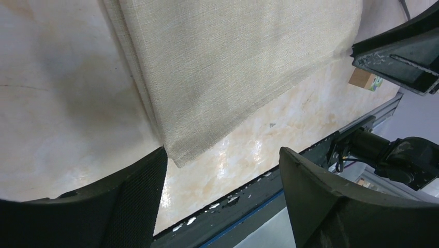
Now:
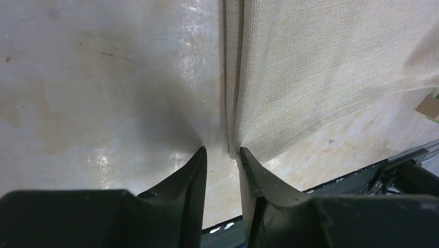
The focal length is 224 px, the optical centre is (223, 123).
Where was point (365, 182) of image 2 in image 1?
[322, 156]
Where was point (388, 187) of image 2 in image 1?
[344, 156]
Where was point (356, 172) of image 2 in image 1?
[310, 148]
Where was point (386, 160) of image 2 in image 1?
[337, 132]
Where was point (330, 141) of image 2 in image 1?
[270, 124]
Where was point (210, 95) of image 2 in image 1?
[127, 104]
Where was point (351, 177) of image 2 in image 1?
[306, 154]
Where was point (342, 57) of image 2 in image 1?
[253, 49]
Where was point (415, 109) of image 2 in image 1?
[348, 82]
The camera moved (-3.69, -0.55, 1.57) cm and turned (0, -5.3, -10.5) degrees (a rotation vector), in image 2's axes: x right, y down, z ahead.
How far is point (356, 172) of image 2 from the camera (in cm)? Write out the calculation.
Same point in image 1: (310, 148)
Lens distortion: small
Corrected for the turn = (310, 148) rotated by (0, 5.3, 10.5) degrees = (328, 167)
Disparity in x = 328 − 356 = -28 px
Pixels from centre = 328 − 223 = 105 px
Depth = (focal length × move right − pixels from centre × move ahead) / disparity = (224 × (-3.69) − 105 × 1.57) / (-28) = (-826.56 − 164.85) / (-28) = -991.41 / (-28) = 35.4 cm
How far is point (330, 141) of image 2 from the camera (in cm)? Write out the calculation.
Same point in image 1: (270, 124)
Lens distortion: small
Corrected for the turn = (270, 124) rotated by (0, 5.3, 10.5) degrees = (291, 135)
Disparity in x = 291 − 330 = -39 px
Pixels from centre = 291 − 223 = 68 px
Depth = (focal length × move right − pixels from centre × move ahead) / disparity = (224 × (-3.69) − 68 × 1.57) / (-39) = (-826.56 − 106.76) / (-39) = -933.32 / (-39) = 23.9 cm
